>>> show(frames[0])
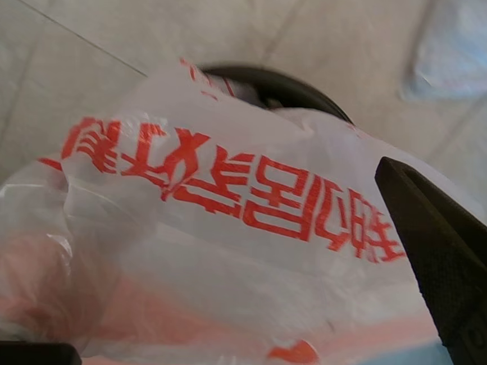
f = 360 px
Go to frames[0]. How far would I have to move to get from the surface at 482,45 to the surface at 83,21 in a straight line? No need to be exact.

Close to 20 inches.

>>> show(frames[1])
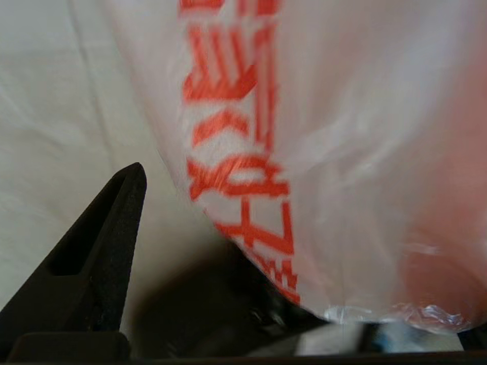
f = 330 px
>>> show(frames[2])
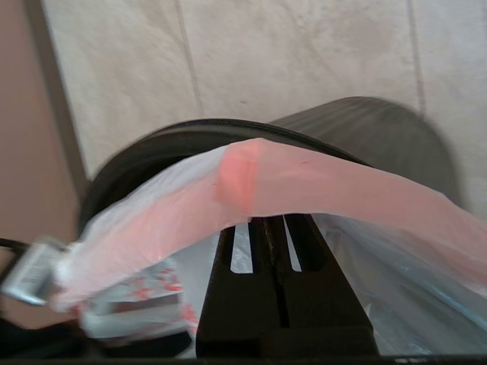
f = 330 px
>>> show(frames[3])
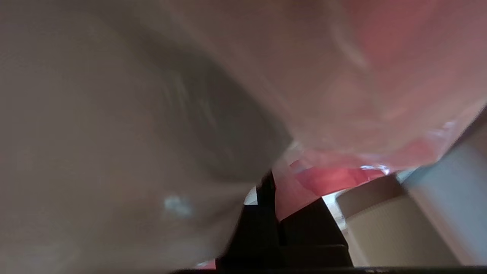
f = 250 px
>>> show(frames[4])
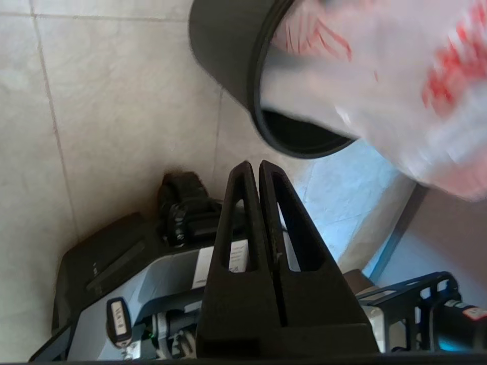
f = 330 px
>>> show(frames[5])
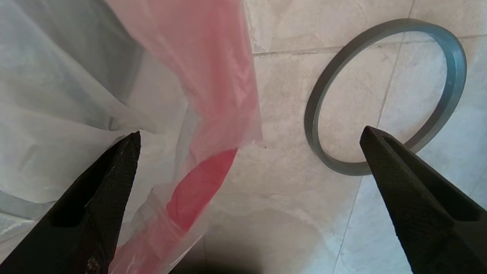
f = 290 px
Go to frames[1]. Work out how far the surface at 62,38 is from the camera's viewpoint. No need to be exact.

Around 13 inches.

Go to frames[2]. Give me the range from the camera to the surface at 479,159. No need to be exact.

The camera is 15 inches from the surface at 479,159.

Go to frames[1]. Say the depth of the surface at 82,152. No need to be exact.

Looks like 16 inches.

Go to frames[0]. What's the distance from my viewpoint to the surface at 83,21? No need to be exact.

About 19 inches from the camera.

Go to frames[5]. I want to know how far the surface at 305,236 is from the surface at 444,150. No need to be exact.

The distance is about 13 inches.

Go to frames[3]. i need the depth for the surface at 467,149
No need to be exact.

The depth is 27 inches.

